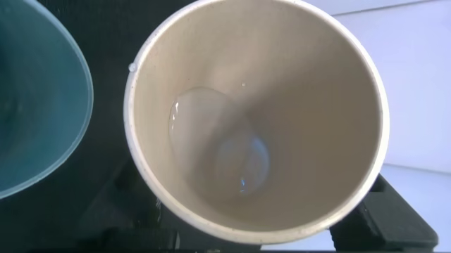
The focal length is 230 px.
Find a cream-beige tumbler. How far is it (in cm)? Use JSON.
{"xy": [257, 120], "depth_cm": 13.2}
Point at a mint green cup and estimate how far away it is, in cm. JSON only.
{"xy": [35, 98], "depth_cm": 12.4}
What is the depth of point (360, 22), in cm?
36.2
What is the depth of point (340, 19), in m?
0.370
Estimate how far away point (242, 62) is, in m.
0.108
